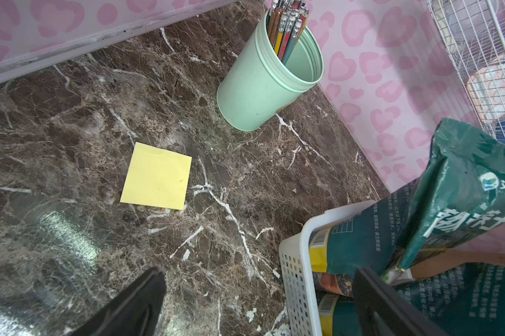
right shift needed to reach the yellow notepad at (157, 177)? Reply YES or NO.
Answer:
NO
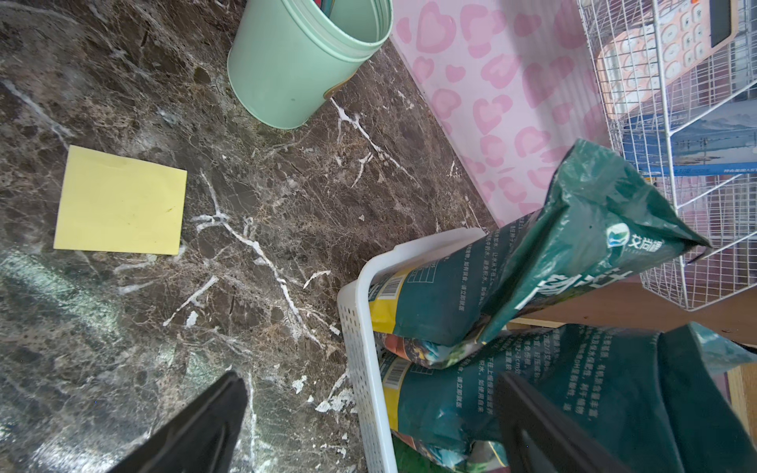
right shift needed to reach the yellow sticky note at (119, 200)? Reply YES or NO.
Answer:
NO
